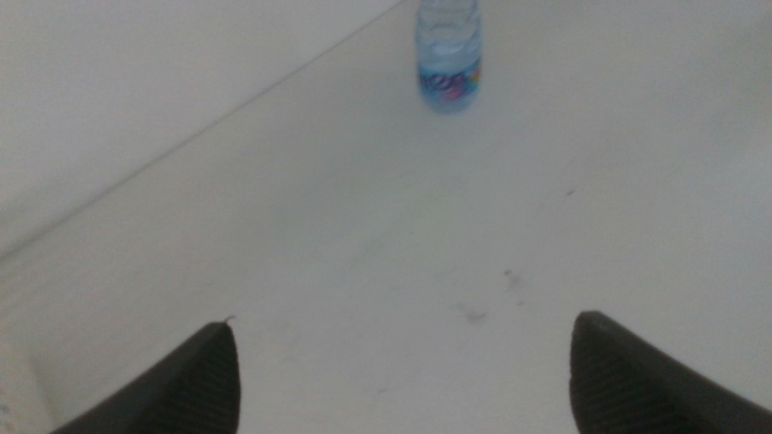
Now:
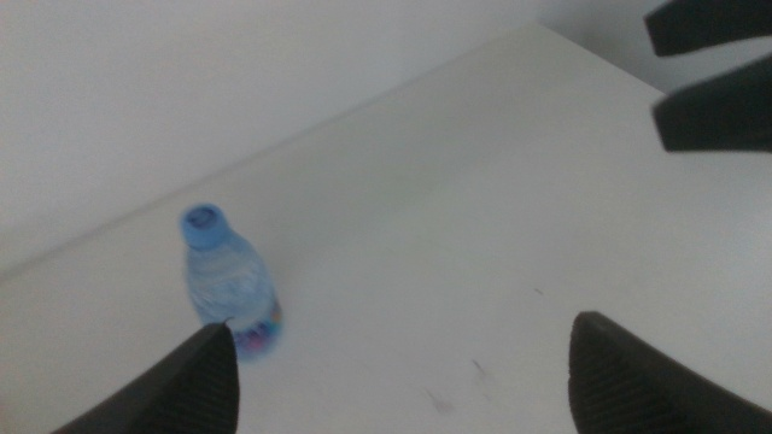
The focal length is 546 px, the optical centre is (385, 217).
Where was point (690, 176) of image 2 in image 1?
[725, 55]
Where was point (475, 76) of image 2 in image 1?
out of view
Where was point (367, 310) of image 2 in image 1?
[391, 232]
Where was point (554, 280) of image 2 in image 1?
[584, 180]
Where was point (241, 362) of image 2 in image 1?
[270, 295]
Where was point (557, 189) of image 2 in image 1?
[582, 85]
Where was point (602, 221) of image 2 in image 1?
[632, 113]
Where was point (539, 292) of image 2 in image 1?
[570, 194]
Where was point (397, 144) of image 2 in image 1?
[405, 57]
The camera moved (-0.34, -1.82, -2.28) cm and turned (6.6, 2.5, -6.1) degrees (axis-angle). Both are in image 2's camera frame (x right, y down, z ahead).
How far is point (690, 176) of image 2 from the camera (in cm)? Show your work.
Match in image 1: (725, 55)
Lens distortion: small
Corrected for the turn = (725, 55) rotated by (-6.6, -2.5, 6.1) degrees = (697, 158)
Parallax in y = 158 − 176 = -18 px
Pixels from centre = 158 − 217 = -59 px
Depth = (focal length × move down − pixels from centre × move ahead) / parallax = (546 × (-1.82) − (-59) × (-2.28)) / (-18) = (-993.72 − 134.52) / (-18) = -1128.24 / (-18) = 62.7 cm
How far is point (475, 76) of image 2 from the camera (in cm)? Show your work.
Match in image 1: out of view, so can't triangulate
Estimated depth ≈ 76.6 cm
